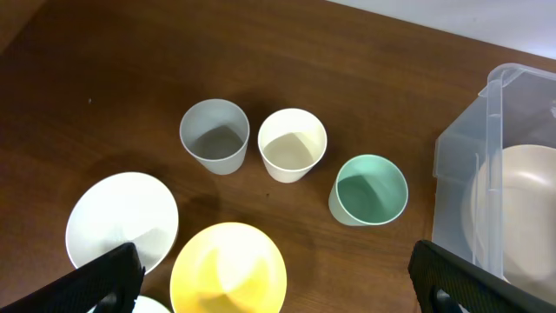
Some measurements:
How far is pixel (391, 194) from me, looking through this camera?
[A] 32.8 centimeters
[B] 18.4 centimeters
A
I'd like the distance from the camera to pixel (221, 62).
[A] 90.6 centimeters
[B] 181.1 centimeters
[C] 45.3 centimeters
C
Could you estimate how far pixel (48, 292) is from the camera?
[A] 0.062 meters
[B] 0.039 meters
A
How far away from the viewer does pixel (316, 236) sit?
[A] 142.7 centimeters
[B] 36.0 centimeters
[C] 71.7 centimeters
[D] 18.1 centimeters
B
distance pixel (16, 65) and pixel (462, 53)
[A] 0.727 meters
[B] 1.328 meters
A
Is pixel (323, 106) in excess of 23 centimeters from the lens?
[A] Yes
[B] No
A
